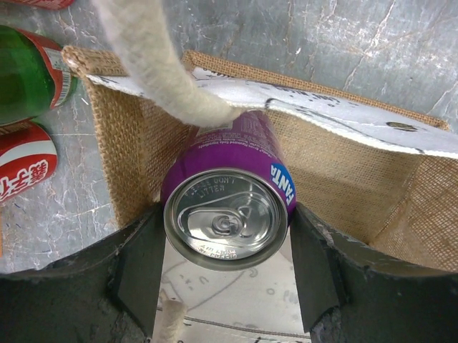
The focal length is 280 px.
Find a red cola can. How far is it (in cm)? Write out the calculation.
Pixel: (27, 150)
Opposite edges: (7, 134), (33, 185)
Size in the image = sqrt((33 - 7)^2 + (185 - 134)^2) = 57 px
Actual size ≈ 4.7 cm
Distance from the camera = focal length * actual size / size in the image = 280 * 4.7 / 57 = 23.1 cm
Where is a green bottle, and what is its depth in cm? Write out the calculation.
Pixel: (37, 82)
Opposite edges: (37, 35), (37, 115)
Size in the image = 115 - 35 = 80 px
Actual size ≈ 6.0 cm
Distance from the camera = focal length * actual size / size in the image = 280 * 6.0 / 80 = 21.0 cm
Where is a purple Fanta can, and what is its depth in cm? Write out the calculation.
Pixel: (227, 194)
Opposite edges: (164, 216), (290, 175)
Size in the image = sqrt((290 - 164)^2 + (216 - 175)^2) = 133 px
Actual size ≈ 6.1 cm
Distance from the camera = focal length * actual size / size in the image = 280 * 6.1 / 133 = 12.8 cm
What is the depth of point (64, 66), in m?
0.223
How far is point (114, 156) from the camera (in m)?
0.113
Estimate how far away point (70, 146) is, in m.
0.272
